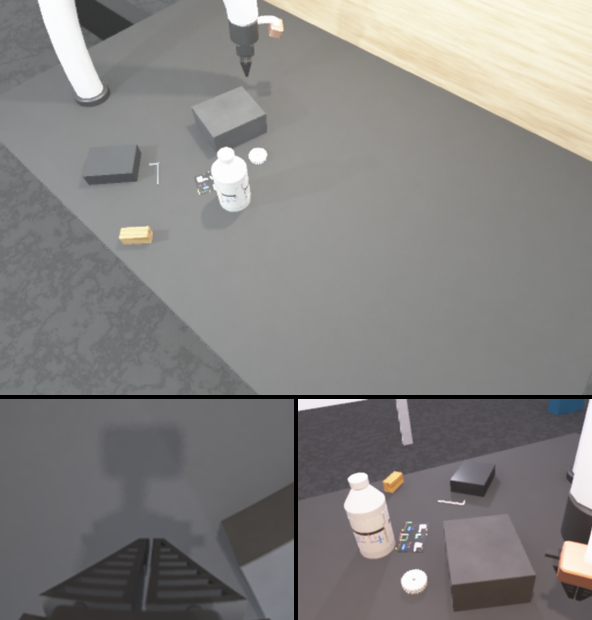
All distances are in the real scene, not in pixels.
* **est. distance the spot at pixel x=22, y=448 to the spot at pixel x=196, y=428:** 14 cm
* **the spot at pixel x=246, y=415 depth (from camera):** 16 cm
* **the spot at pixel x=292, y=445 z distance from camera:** 16 cm
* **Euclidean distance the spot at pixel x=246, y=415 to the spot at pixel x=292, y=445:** 5 cm
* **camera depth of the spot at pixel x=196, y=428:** 17 cm
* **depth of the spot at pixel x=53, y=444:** 18 cm
